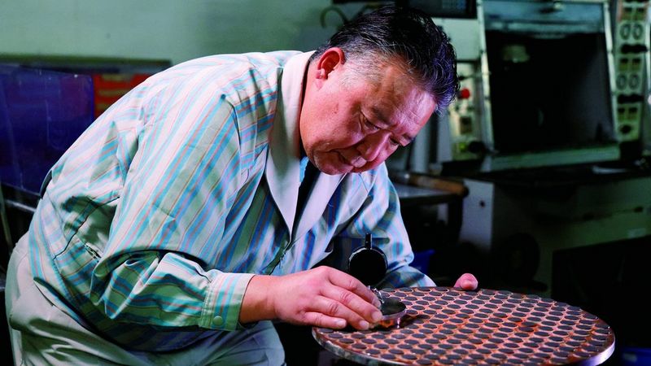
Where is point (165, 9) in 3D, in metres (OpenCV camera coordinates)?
(-0.72, -0.78, 3.39)

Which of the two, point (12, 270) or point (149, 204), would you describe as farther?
point (12, 270)

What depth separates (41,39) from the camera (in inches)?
122

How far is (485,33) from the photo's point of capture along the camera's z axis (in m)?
3.76

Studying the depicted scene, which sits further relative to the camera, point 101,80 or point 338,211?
point 101,80

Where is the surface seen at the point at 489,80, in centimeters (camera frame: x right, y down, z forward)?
(80, -51, 372)

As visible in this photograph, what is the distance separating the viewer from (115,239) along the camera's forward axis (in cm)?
137

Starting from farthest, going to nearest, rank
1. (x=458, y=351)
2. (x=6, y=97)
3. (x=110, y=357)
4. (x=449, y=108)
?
(x=449, y=108), (x=6, y=97), (x=110, y=357), (x=458, y=351)

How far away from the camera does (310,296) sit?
133cm

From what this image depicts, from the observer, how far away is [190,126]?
1412 millimetres

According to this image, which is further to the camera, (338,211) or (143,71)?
(143,71)

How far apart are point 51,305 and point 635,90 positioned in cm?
371

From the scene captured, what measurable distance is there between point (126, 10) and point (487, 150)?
5.82 feet

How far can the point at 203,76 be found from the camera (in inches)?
59.6

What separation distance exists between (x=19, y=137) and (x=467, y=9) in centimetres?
207

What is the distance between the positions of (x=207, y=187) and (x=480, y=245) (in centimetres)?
225

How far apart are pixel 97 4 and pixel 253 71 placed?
189 cm

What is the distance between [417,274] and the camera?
1.85m

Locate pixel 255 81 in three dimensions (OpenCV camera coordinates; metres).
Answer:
(-0.14, -0.21, 1.56)

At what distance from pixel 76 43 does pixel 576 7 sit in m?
2.54

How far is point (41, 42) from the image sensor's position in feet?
10.1

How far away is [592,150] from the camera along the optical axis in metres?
4.12

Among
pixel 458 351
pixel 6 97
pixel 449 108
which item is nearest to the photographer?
pixel 458 351
